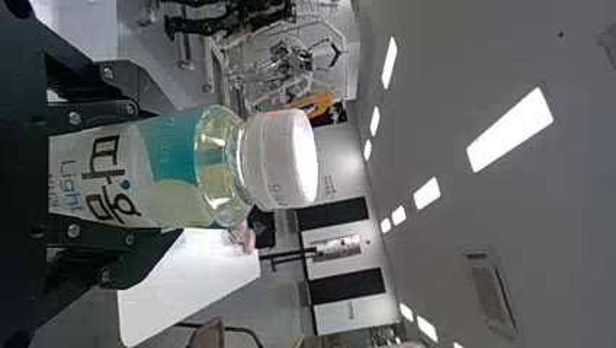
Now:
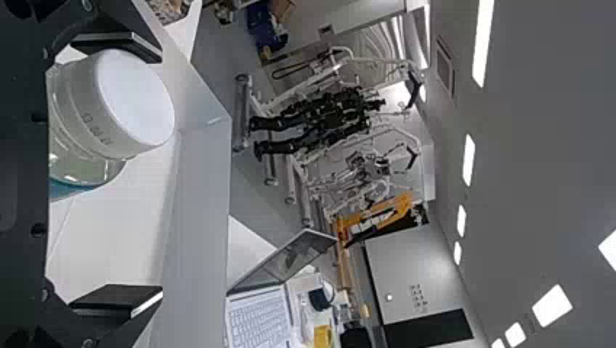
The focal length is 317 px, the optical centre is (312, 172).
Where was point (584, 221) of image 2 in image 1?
[464, 127]
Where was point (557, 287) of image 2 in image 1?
[433, 179]
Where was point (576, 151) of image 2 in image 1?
[472, 66]
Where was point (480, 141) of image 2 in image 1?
[402, 45]
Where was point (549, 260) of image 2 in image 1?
[433, 158]
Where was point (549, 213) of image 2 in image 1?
[442, 120]
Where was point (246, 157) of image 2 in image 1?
[155, 34]
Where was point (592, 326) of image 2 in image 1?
[448, 207]
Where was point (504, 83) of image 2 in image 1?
out of view
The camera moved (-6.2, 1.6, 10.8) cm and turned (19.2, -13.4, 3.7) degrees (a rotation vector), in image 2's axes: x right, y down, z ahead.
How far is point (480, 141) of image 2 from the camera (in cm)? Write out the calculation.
In image 1: (402, 45)
Lens distortion: small
Without the rotation = (402, 45) rotated by (-19.2, 13.4, -3.7) degrees = (473, 144)
Parallax in x = 473 - 480 = -7 px, too small to triangulate
Estimated depth: about 447.8 cm
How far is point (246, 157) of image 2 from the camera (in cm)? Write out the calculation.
In image 1: (155, 34)
Lens distortion: small
Without the rotation = (155, 34) rotated by (-19.2, 13.4, -3.7) degrees = (243, 161)
Parallax in y = 161 - 157 = 4 px, too small to triangulate
Estimated depth: about 316.4 cm
